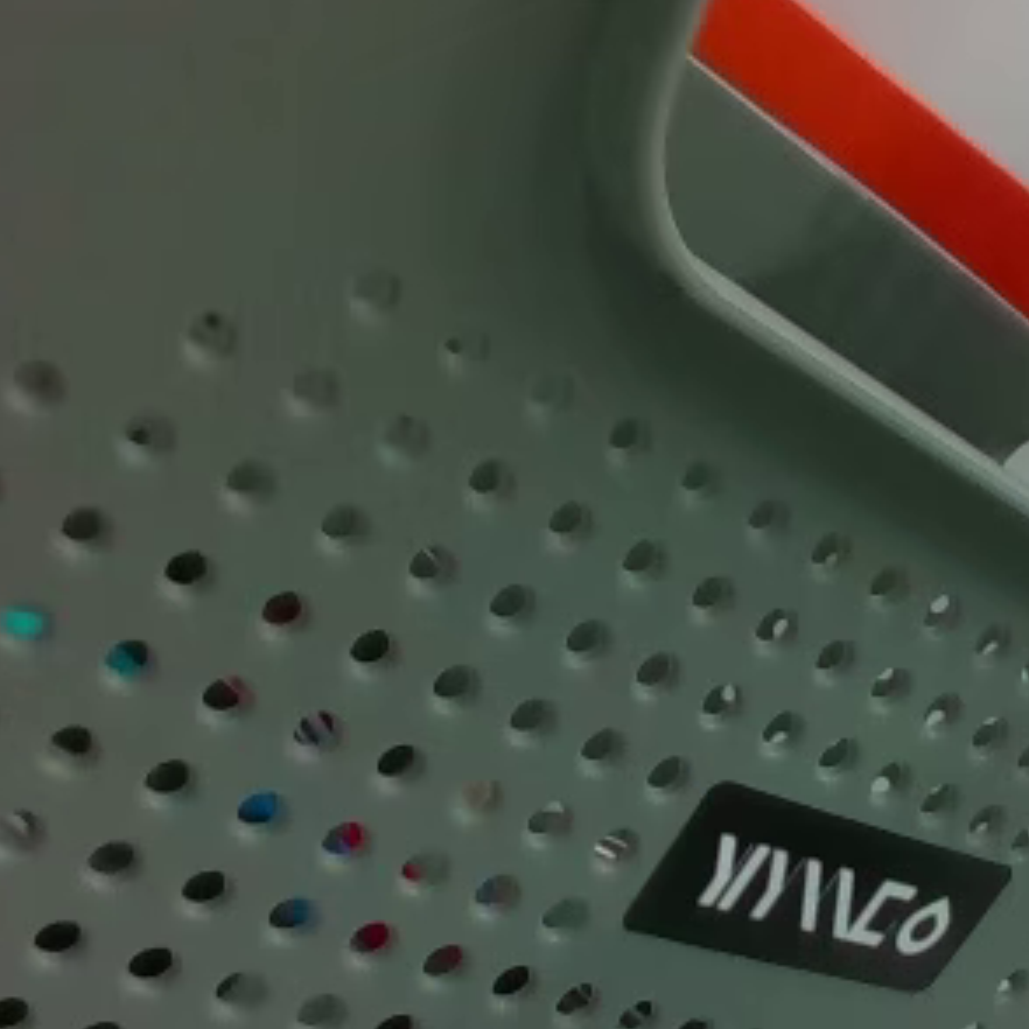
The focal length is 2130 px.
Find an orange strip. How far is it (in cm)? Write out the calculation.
Location: (764, 40)
Opposite edges: (949, 250), (1008, 176)
Size in pixels = sqrt((1008 - 949)^2 + (250 - 176)^2) = 95 px
Physical size: about 2.1 cm
Depth = focal length * physical size / size in pixels = 2130 * 2.1 / 95 = 47.1 cm
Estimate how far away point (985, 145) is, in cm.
54.1
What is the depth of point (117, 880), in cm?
20.5
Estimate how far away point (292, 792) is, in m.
0.21
